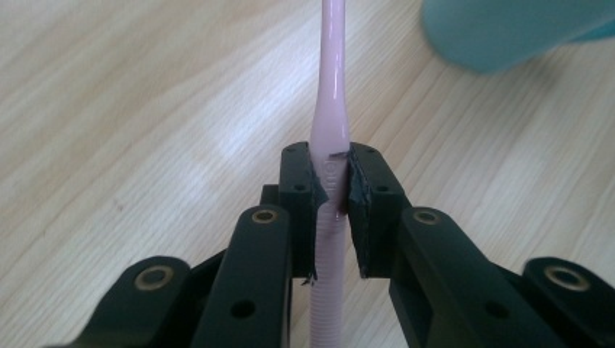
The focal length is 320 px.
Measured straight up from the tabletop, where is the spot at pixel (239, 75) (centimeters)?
0.0 centimeters
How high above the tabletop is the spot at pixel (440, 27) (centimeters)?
1.8 centimeters
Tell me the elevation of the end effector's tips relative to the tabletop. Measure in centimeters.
6.5 centimeters
